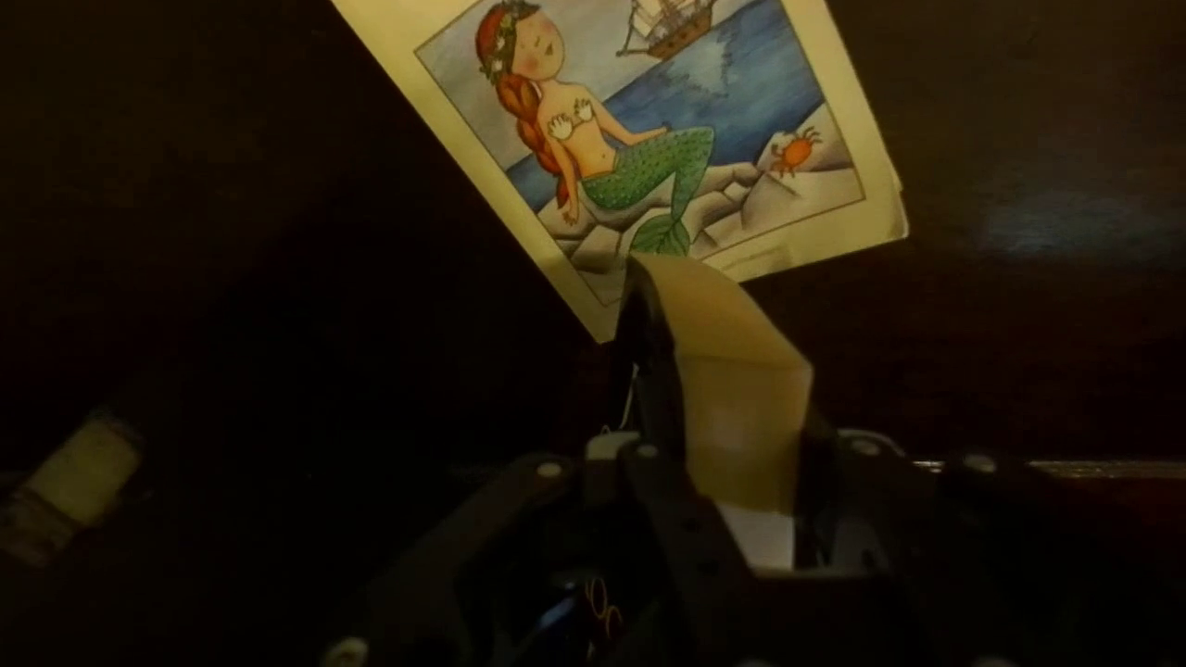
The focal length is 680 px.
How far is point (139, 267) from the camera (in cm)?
28.7
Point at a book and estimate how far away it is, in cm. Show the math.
Pixel: (652, 126)
Edge pixels: (465, 172), (842, 41)
Span in pixels = sqrt((842 - 465)^2 + (172 - 41)^2) = 399 px
True span ≈ 13.1 cm
Distance from the camera = focal length * true span / span in pixels = 680 * 13.1 / 399 = 22.3 cm
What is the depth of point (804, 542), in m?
0.14
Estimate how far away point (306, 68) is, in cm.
24.6
